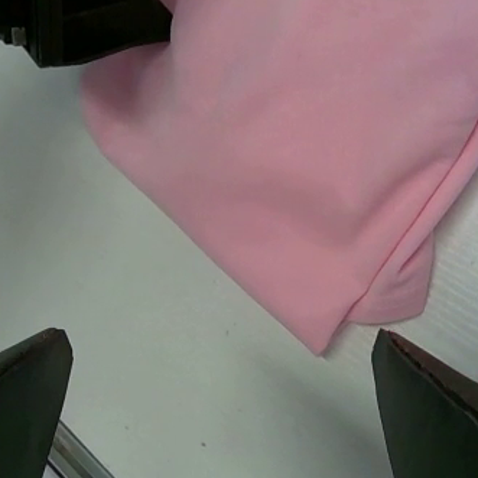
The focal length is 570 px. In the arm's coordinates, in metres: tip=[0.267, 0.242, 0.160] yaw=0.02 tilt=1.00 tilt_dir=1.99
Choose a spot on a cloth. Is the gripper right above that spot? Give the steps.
Cloth: pixel (341, 71)
Going straight down, the gripper lands at: (386, 315)
Offset right in the image ≈ -0.018 m
Offset up in the image ≈ 0.115 m
Image right, in the arm's axes = (cos(yaw), sin(yaw)) = (cos(0.02), sin(0.02)) = (1.000, 0.020)
Image up, in the arm's axes = (-sin(yaw), cos(yaw)) = (-0.020, 1.000)
Move = offset right × image right + offset up × image up = -0.018 × (1.000, 0.020) + 0.115 × (-0.020, 1.000) = (-0.020, 0.115) m
Goal = tip + move = (0.267, 0.242) + (-0.020, 0.115) = (0.247, 0.357) m
Distance to move = √((-0.020)² + 0.115²) = 0.117 m
Lined up (within 0.02 m)? 0.117 ≥ 0.02, so no
